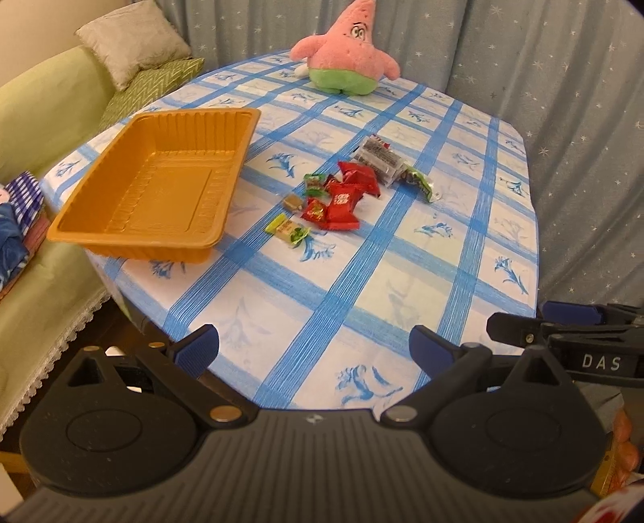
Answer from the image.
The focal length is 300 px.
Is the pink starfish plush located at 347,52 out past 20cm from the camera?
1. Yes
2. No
1
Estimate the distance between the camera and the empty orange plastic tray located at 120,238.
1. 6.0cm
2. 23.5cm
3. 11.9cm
2
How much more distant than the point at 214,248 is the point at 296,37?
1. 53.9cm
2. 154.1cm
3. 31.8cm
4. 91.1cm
1
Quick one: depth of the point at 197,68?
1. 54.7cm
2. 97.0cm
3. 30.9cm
2
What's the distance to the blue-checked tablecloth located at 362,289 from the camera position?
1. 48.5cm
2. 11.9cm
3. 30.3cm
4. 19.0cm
3
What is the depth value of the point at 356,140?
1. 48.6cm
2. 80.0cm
1
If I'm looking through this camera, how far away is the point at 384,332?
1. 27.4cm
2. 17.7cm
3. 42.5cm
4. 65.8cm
1
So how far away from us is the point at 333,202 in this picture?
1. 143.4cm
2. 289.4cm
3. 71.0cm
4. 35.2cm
4
